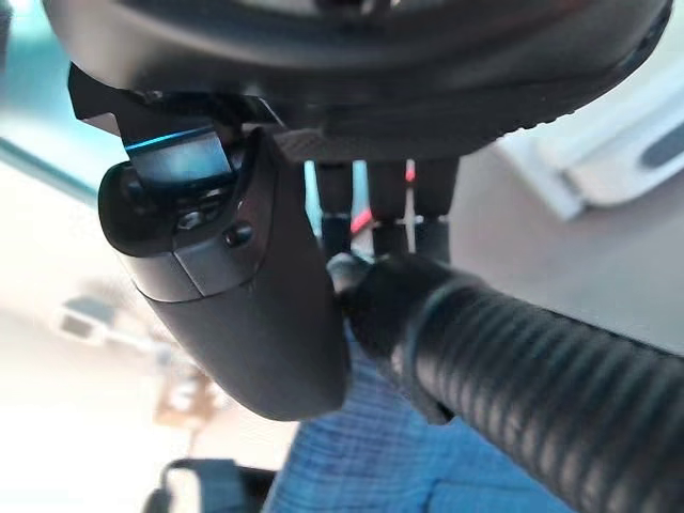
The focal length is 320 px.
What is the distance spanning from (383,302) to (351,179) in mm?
73

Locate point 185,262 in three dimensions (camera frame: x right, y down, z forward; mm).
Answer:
(-29, -1, 61)

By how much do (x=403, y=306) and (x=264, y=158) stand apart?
0.167ft

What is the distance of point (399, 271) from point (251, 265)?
4.7 cm

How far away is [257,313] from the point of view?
0.236 feet

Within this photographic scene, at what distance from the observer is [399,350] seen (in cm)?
8.5

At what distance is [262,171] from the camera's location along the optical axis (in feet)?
0.220

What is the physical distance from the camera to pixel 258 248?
6.5cm

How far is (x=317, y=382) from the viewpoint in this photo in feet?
0.297

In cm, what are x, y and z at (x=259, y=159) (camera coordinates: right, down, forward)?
(-1.7, -2.2, 6.7)

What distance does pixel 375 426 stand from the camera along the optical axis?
171 mm

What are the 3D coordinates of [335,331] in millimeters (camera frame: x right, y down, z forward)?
(-2, 18, 93)

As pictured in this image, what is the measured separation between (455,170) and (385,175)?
0.030 metres

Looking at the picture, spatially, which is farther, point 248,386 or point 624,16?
point 248,386

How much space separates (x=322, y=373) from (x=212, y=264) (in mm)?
46

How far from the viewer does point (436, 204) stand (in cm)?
14.6

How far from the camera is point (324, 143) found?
8.1cm

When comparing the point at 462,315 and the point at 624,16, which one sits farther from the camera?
the point at 462,315

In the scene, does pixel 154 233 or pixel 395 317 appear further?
pixel 395 317

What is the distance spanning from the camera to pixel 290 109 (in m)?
0.067

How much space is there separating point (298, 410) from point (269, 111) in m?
0.079
